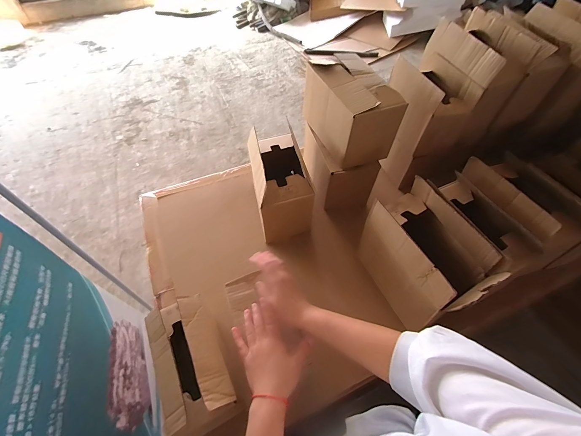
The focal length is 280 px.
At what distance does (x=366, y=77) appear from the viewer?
25.87 inches

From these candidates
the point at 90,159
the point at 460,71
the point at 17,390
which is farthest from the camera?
the point at 90,159

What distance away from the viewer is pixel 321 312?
45.8 cm

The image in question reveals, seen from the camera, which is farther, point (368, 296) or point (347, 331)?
point (368, 296)

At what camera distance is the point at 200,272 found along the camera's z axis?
28.63 inches

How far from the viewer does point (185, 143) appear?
227.3 centimetres

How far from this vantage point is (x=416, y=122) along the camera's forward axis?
2.419 ft

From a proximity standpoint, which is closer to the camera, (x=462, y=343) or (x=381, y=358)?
(x=462, y=343)

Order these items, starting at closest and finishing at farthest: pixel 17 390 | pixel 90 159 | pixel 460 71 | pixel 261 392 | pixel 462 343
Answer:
pixel 462 343
pixel 261 392
pixel 17 390
pixel 460 71
pixel 90 159

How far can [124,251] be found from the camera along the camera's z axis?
1636 mm

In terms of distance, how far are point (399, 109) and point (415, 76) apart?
0.149 metres

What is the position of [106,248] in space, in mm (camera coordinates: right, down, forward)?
(-1027, 173, 1564)

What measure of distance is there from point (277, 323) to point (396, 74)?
687 millimetres

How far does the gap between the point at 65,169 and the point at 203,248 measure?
2007mm

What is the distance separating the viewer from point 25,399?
0.566 m

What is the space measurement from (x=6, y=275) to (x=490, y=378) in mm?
875

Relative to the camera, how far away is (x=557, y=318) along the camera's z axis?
1.229m

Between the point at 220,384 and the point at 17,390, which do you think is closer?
the point at 220,384

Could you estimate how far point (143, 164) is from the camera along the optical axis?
2.133 m

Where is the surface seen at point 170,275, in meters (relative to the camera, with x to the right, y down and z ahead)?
(-0.300, 0.145, 0.700)

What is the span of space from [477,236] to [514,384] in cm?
27.0

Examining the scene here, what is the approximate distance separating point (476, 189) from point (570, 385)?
1.191 meters

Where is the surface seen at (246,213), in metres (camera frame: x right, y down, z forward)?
(-0.132, -0.013, 0.837)
